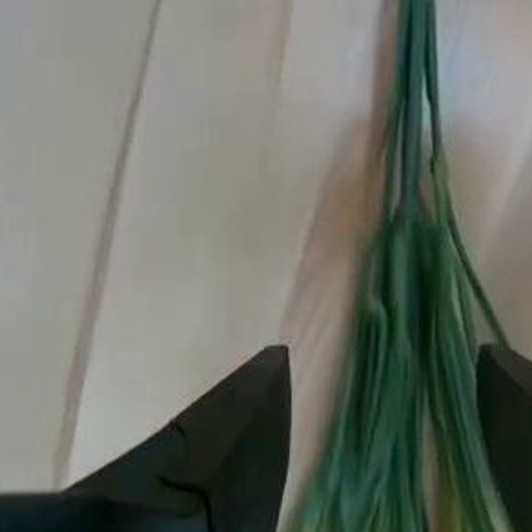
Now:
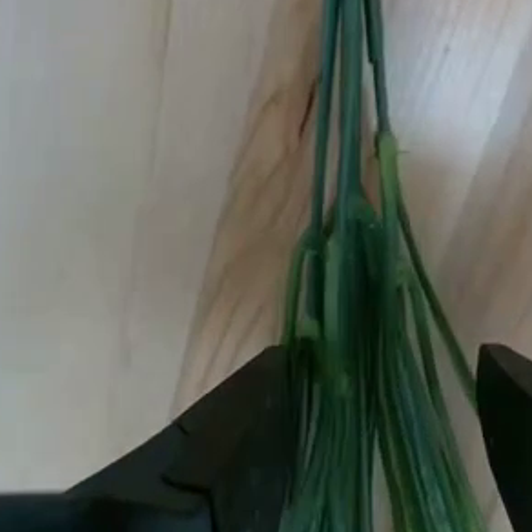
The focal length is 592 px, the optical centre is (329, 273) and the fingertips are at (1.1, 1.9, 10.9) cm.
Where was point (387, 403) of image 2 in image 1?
[437, 368]
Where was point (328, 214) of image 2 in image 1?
[394, 217]
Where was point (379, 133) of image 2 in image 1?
[434, 156]
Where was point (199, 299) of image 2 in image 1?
[292, 287]
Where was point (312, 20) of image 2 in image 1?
[387, 73]
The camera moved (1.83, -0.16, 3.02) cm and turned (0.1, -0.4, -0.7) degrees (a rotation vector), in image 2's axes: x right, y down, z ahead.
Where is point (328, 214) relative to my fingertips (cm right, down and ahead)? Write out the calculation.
Match in image 1: (394, 217)
Lens distortion: small
Without the rotation = (394, 217) rotated by (-0.1, 0.4, 0.7) degrees = (399, 219)
Parallax in x = 399 − 328 = 71 px
Pixels from centre = 399 − 329 = 70 px
Depth = (focal length × move right − pixels from centre × move ahead) ÷ parallax = (592 × 1.83 − 70 × 3.02) ÷ 71 = (1083.36 − 211.4) ÷ 71 = 871.96 ÷ 71 = 12.3 cm
Right of the camera = (x − centre x) × depth ÷ focal length = (328 − 329) × 12.3 ÷ 592 = 0.0 cm
Down from the camera = (y − centre y) × depth ÷ focal length = (214 − 273) × 12.3 ÷ 592 = -1.2 cm
From the fingertips = (right, down, depth) − fingertips = (0.0, -1.2, 12.3) − (1.1, 1.9, 10.9) = (-1.1, -3.1, 1.4) cm
If I closed now, would that point be between the fingertips? no
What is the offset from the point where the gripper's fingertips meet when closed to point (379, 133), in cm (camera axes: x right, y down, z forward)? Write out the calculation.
Match in image 1: (434, 156)
Lens distortion: small
Without the rotation = (434, 156) rotated by (-0.1, 0.4, 0.7) degrees = (440, 158)
Parallax in x = 440 − 379 = 61 px
Pixels from centre = 440 − 329 = 111 px
Depth = (focal length × move right − pixels from centre × move ahead) ÷ parallax = (592 × 1.83 − 111 × 3.02) ÷ 61 = (1083.36 − 335.22) ÷ 61 = 748.14 ÷ 61 = 12.3 cm
Right of the camera = (x − centre x) × depth ÷ focal length = (379 − 329) × 12.3 ÷ 592 = 1.0 cm
Down from the camera = (y − centre y) × depth ÷ focal length = (133 − 273) × 12.3 ÷ 592 = -2.9 cm
From the fingertips = (right, down, depth) − fingertips = (1.0, -2.9, 12.3) − (1.1, 1.9, 10.9) = (-0.1, -4.8, 1.4) cm
If I closed now, would that point be between the fingertips? no
